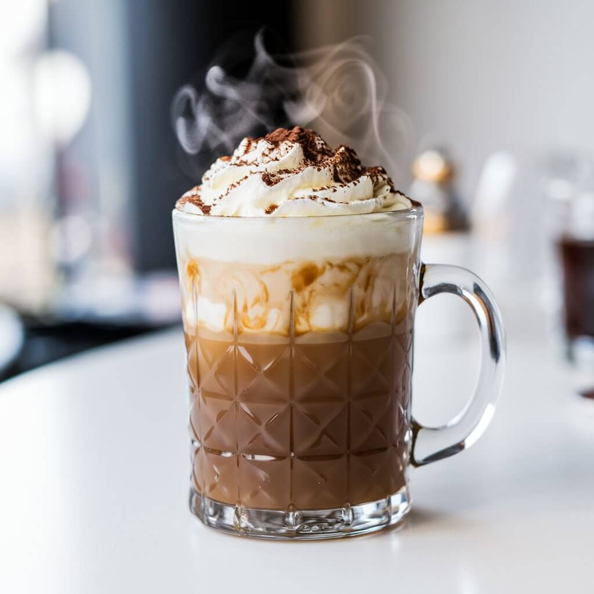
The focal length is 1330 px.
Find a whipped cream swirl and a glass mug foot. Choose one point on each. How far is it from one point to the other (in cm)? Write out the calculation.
Whipped cream swirl: pixel (292, 180), depth ≈ 45.1 cm
Glass mug foot: pixel (301, 519), depth ≈ 45.9 cm
Gap in the image plane ≈ 11.6 cm
Depth gap = 45.9 - 45.1 = 0.8 cm
Straight-line distance = √(gap in the image plane² + depth gap²) = √(11.6² + 0.8²) = 11.6 cm
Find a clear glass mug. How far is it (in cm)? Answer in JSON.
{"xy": [315, 368], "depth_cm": 45.6}
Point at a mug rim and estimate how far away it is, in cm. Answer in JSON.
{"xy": [393, 214], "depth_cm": 45.3}
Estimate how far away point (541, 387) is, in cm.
68.2
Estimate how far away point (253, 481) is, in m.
0.463
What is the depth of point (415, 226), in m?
0.463
